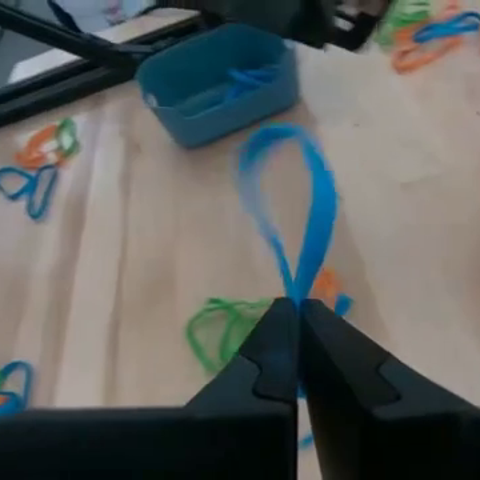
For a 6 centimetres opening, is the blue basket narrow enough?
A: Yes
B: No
B
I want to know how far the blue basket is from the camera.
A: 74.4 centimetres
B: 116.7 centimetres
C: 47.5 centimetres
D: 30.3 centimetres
C
